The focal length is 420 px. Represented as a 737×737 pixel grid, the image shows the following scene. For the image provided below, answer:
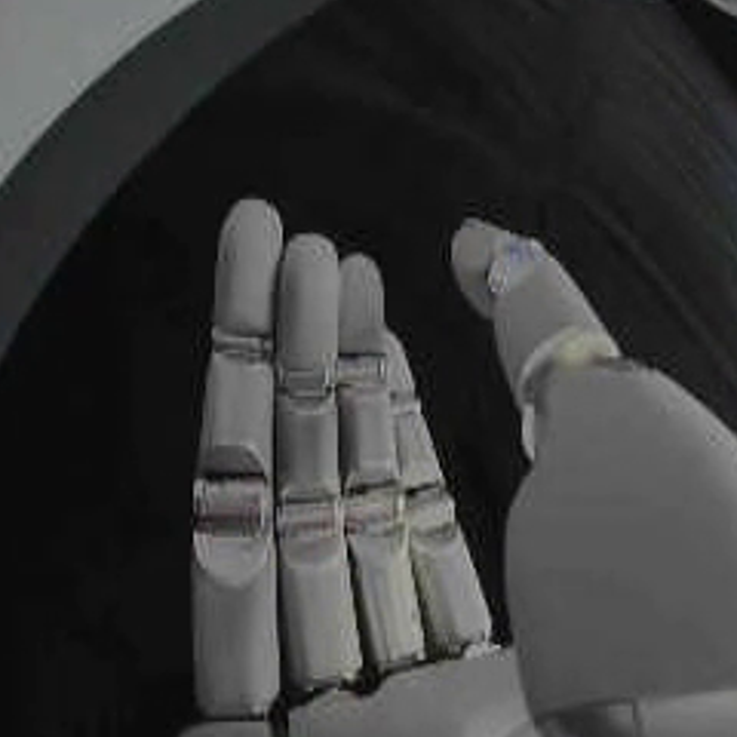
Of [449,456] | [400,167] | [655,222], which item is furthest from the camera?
[655,222]

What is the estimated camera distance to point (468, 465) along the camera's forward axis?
0.58 meters

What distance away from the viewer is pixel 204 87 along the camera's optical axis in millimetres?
241

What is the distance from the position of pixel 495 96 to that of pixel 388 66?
26.2cm

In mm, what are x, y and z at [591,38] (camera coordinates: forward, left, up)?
(1145, -704, 967)

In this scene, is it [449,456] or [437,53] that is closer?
[449,456]

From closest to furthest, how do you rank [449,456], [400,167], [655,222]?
1. [449,456]
2. [400,167]
3. [655,222]

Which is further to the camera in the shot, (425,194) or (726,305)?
(726,305)

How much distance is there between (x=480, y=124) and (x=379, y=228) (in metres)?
0.35

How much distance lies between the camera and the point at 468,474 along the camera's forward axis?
0.57 metres

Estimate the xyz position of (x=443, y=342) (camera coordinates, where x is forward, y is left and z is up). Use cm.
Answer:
(63.3, -11.5, 3.3)

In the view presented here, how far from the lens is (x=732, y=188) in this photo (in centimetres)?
122.6

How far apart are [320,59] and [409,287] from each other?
43.0 centimetres

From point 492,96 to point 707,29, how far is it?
2389 mm

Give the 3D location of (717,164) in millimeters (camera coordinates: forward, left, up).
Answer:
(1236, -1398, 754)

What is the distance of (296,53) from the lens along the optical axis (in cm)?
73.8

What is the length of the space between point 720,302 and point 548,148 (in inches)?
26.81

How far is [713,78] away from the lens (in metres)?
1.65

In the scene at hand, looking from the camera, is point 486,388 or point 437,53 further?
point 437,53

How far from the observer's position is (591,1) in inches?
49.53

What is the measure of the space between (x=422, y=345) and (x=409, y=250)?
0.14 metres

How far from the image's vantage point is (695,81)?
4.796 feet

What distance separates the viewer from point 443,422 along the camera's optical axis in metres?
0.59
